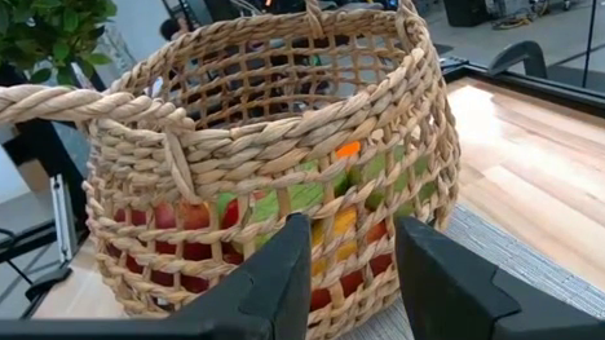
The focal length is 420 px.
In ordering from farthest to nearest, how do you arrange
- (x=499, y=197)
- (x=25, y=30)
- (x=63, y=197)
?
(x=63, y=197) > (x=25, y=30) > (x=499, y=197)

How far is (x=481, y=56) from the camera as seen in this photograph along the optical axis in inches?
147.38

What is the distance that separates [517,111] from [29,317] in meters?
0.687

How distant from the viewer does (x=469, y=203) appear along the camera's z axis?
1.312ft

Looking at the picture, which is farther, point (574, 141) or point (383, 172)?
point (574, 141)

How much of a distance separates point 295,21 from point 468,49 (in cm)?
412.9

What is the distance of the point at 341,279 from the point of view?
0.238 m

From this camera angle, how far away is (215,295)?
66mm

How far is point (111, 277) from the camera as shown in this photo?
0.252 meters

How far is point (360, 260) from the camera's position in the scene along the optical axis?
0.232 metres

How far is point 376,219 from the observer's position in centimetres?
23.2

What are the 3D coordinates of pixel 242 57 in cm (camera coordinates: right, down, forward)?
(-6.3, -11.9, 44.2)

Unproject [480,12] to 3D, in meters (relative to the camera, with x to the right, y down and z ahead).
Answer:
(2.083, -1.845, 4.720)

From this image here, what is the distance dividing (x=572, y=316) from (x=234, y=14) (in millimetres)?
695

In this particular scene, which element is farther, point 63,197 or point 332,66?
point 63,197

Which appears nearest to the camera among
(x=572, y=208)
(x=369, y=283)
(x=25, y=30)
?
(x=369, y=283)

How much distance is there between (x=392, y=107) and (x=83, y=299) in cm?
47.9

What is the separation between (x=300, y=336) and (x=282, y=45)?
39.5 centimetres

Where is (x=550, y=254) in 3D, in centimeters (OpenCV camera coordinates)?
(18.7, 6.3, 30.7)

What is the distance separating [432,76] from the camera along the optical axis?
10.20 inches

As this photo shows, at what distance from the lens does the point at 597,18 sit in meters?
3.475

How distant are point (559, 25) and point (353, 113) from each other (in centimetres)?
442.3

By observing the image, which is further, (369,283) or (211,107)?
(211,107)
